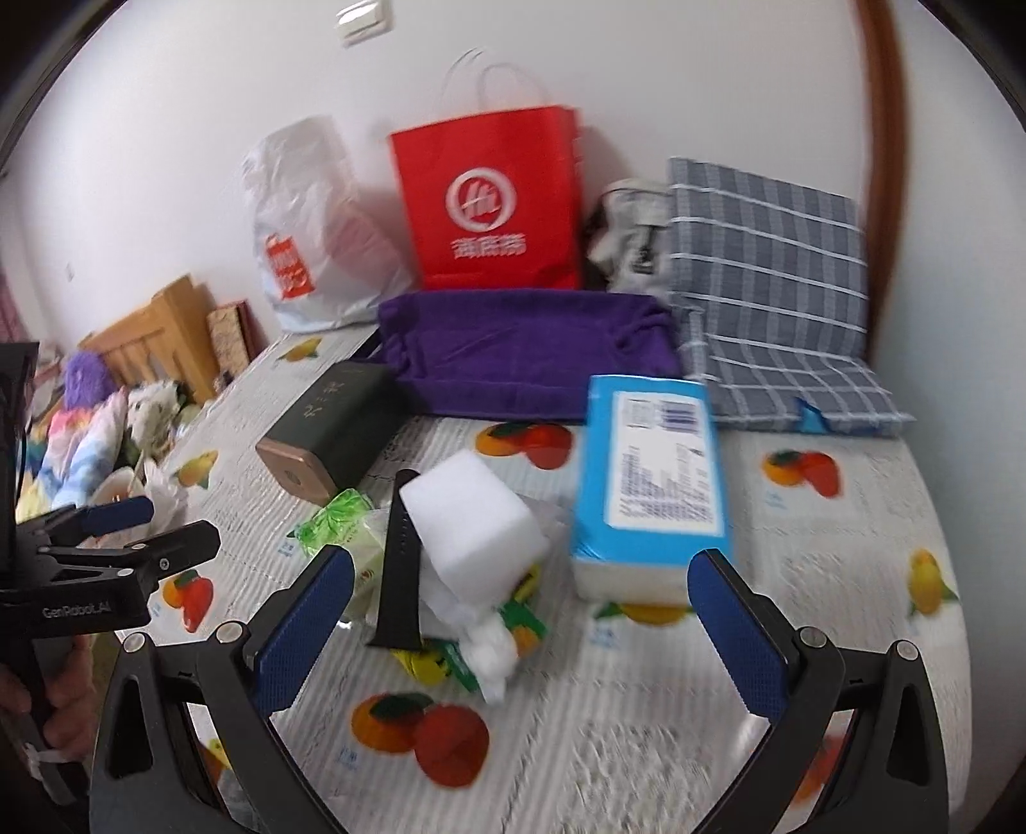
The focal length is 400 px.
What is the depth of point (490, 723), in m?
0.181
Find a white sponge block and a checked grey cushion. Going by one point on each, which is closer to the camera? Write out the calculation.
White sponge block: pixel (479, 534), depth ~ 17.2 cm
Checked grey cushion: pixel (767, 262), depth ~ 35.2 cm
Compare the depths: 17.2 < 35.2
Closer to the camera: white sponge block
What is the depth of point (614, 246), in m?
0.463
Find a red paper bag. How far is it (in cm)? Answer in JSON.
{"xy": [489, 183], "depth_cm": 41.8}
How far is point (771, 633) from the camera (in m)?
0.065
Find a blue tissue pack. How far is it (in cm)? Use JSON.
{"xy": [649, 499], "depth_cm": 21.5}
